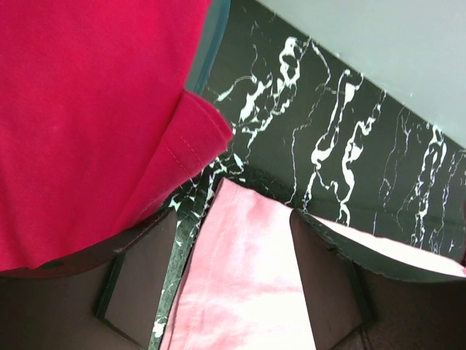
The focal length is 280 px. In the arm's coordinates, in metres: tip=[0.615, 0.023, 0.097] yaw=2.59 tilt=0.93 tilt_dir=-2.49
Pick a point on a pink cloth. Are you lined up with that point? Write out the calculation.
Pink cloth: at (240, 298)
Where the gripper would land, going straight down: (186, 199)
Offset right in the picture ≈ 0.048 m
Offset up in the picture ≈ -0.088 m
Picture right, in the arm's axes = (cos(yaw), sin(yaw)) = (cos(2.59), sin(2.59)) = (-0.852, 0.524)
Picture up, in the arm's axes = (-sin(yaw), cos(yaw)) = (-0.524, -0.852)
Move = offset right * picture right + offset up * picture up = 0.048 * (-0.852, 0.524) + (-0.088) * (-0.524, -0.852) = (0.005, 0.100) m
Target = tip + move = (0.615, 0.023) + (0.005, 0.100) = (0.620, 0.123) m
Distance to move = sqrt(0.005^2 + 0.100^2) = 0.100 m
Lined up (within 0.02 m)? 0.100 >= 0.02, so no
